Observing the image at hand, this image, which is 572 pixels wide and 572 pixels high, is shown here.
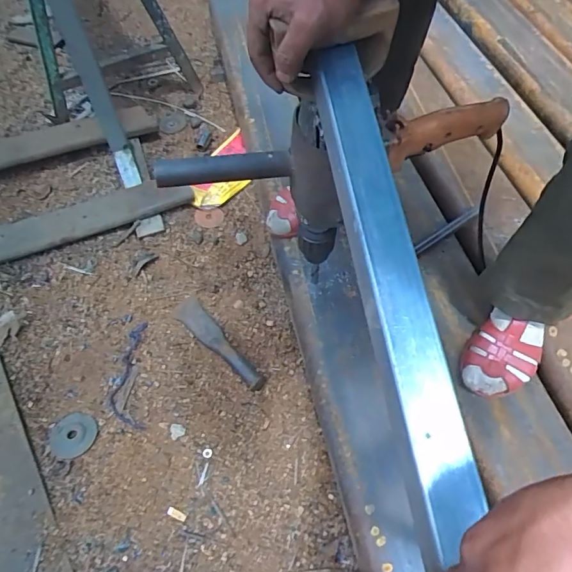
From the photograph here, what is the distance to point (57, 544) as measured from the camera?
25.53 inches

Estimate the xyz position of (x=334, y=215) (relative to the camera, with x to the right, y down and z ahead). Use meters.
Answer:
(0.060, -0.087, 0.559)

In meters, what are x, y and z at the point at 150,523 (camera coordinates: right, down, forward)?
(-0.201, 0.350, 0.674)

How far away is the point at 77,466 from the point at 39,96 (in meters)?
0.985

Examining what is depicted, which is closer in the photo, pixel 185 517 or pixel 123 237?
pixel 185 517

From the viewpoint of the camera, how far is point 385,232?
1.135 feet

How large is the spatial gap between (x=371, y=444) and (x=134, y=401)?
0.405 meters

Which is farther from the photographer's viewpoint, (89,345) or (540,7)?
(540,7)

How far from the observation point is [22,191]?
103.7 cm

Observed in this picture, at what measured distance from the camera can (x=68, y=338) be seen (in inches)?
32.91

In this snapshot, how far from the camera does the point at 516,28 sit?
1.152 meters

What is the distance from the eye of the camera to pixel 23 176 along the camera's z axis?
41.46 inches

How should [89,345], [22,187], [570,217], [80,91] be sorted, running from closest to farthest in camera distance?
1. [570,217]
2. [89,345]
3. [22,187]
4. [80,91]

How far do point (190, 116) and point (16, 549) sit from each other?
97.4cm

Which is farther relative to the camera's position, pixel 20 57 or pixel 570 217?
pixel 20 57

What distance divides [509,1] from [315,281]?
102.4cm

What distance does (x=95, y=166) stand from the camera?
1.073m

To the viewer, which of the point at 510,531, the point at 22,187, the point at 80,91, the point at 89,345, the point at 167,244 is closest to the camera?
the point at 510,531

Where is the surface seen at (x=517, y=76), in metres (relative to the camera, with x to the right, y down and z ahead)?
(0.549, -0.498, 1.083)

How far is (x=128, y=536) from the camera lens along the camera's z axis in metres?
0.665

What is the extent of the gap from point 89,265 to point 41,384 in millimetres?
249

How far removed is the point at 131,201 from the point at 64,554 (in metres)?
0.653

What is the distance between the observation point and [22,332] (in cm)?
84.9
